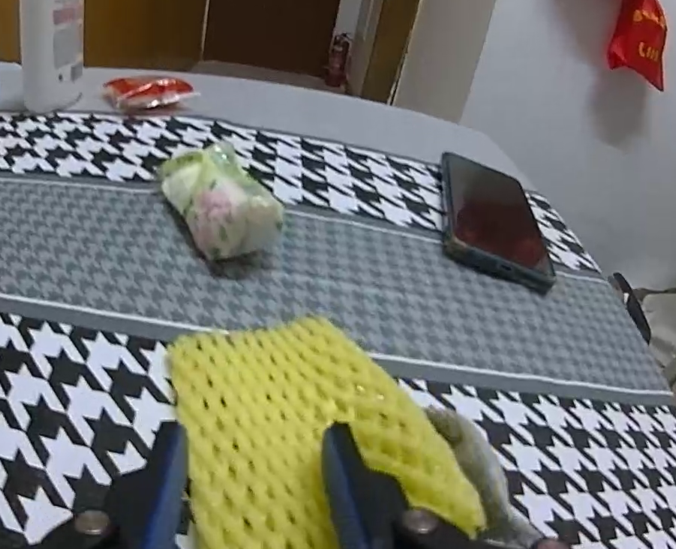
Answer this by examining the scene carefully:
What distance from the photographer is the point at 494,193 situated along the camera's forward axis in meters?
0.347

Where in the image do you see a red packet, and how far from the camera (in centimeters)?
(146, 91), 33.7 centimeters

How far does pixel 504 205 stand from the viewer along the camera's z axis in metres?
0.336

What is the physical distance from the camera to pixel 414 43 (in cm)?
179.8

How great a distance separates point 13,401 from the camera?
0.415 feet

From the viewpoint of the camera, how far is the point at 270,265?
0.733ft

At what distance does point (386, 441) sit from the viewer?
12.4cm

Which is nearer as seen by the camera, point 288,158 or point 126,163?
point 126,163

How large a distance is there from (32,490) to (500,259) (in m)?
0.260

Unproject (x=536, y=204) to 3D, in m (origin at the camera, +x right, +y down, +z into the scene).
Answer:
(0.184, -0.066, 0.395)

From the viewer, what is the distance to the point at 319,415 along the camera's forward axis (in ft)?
0.462

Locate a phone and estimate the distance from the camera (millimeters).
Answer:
(492, 222), 302 millimeters

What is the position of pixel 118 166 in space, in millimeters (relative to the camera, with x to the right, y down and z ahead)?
(-140, -73, 270)

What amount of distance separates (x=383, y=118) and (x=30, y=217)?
0.364m

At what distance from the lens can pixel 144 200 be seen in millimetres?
242

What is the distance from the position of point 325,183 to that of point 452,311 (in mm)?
130

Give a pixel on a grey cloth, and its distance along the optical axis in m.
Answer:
[473,466], 0.117 m

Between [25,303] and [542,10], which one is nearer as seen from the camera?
[25,303]

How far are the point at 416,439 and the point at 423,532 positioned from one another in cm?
5.0

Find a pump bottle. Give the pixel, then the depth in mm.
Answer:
[52, 24], 282 mm

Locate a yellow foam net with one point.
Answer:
(296, 444)

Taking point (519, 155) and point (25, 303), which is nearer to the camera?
point (25, 303)
